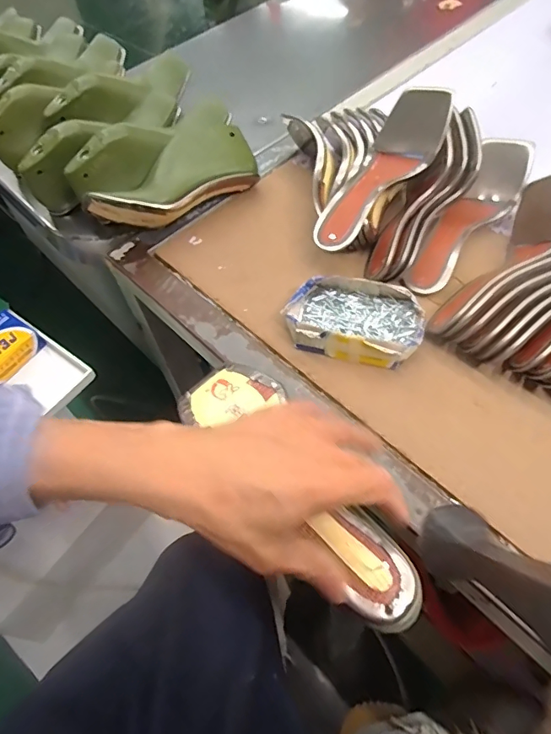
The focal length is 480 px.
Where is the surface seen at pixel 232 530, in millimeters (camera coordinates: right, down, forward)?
(-23, 86, 266)

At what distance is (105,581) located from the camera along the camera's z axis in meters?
0.931

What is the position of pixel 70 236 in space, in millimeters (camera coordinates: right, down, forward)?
(-270, -173, 618)

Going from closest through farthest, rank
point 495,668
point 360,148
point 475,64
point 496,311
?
1. point 496,311
2. point 360,148
3. point 495,668
4. point 475,64

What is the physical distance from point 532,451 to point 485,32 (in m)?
0.776

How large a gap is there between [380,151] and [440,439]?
13.39 inches

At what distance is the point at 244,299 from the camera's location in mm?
523

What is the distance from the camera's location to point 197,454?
0.269 meters

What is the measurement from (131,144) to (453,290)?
41.7 centimetres

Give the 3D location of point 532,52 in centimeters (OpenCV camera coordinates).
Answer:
(41.8, -51.2, 75.7)

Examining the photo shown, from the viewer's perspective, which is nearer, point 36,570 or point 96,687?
point 96,687

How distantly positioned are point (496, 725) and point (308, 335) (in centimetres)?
51.7

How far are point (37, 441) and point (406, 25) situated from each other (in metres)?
1.171

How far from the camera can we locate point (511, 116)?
0.698 m

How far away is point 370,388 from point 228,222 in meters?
0.281

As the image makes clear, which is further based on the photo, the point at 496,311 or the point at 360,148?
the point at 360,148

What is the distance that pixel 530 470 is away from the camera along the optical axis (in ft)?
1.327

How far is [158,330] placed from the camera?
63.1 cm

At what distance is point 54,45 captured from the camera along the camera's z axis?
2.689ft

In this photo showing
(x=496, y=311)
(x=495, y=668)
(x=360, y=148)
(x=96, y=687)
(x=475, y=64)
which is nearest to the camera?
(x=496, y=311)

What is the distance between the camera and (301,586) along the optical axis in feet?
3.291

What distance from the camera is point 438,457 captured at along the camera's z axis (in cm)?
41.8

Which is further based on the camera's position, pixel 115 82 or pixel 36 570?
pixel 36 570
